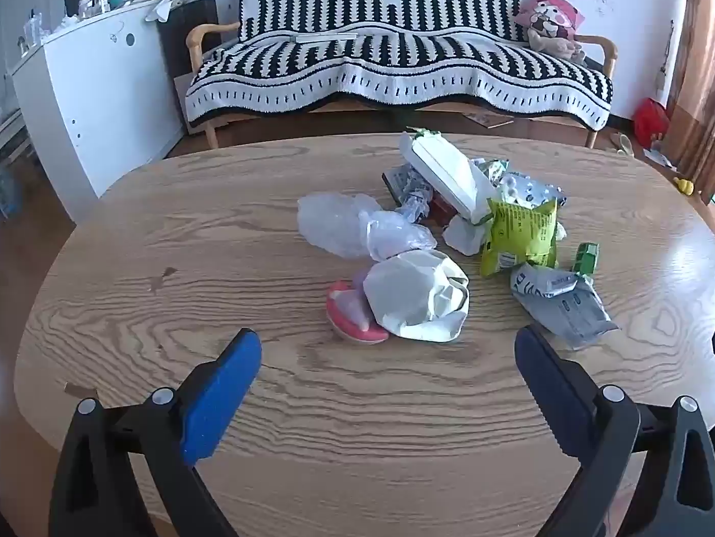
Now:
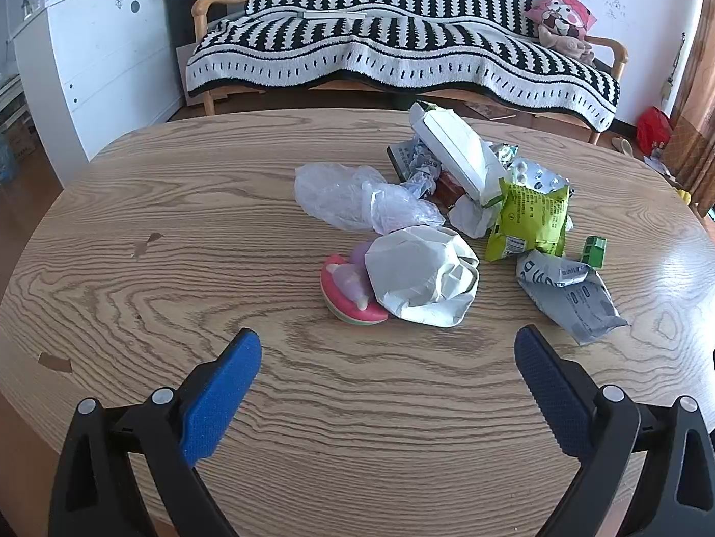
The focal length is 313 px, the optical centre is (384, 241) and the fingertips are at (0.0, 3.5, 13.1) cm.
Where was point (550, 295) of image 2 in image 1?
[542, 305]
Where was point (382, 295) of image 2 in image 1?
[381, 316]
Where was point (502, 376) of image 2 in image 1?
[499, 383]
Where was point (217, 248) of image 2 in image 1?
[229, 279]
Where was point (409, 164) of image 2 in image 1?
[403, 189]
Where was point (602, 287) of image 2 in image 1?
[592, 293]
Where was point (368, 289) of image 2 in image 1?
[368, 312]
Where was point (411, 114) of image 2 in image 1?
[401, 143]
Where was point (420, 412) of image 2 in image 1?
[423, 420]
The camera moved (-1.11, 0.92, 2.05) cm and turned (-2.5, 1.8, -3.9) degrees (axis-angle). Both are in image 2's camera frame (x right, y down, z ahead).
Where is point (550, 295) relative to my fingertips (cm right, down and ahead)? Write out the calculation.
Match in image 1: (542, 305)
Lens distortion: too large to triangulate
Depth by eye: about 23.8 cm
Right of the camera: about 14.2 cm
Down from the camera: about 4.6 cm
Offset = (right, down, depth) - fingertips = (14.2, 4.6, 23.8) - (0.0, 3.5, 13.1) = (14.2, 1.1, 10.7) cm
Between the fingers? no
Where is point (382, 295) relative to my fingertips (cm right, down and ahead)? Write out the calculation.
Match in image 1: (381, 316)
Lens distortion: small
With the camera's turn undone = (381, 316) rotated by (2.5, -1.8, 3.9) degrees = (367, 301)
Disparity in x = 367 - 382 = -15 px
Pixels from centre = 367 - 384 = -17 px
Depth = (focal length * move right - pixels from centre * move ahead) / disparity = (313 * (-1.11) - (-17) * 2.05) / (-15) = (-347.43 - (-34.85)) / (-15) = -312.58 / (-15) = 20.8 cm
Right of the camera = (x - centre x) * depth / focal length = (382 - 384) * 20.8 / 313 = -0.1 cm
Down from the camera = (y - centre y) * depth / focal length = (295 - 241) * 20.8 / 313 = 3.6 cm
Offset = (right, down, depth) - fingertips = (-0.1, 3.6, 20.8) - (0.0, 3.5, 13.1) = (-0.1, 0.1, 7.7) cm
Between the fingers? no
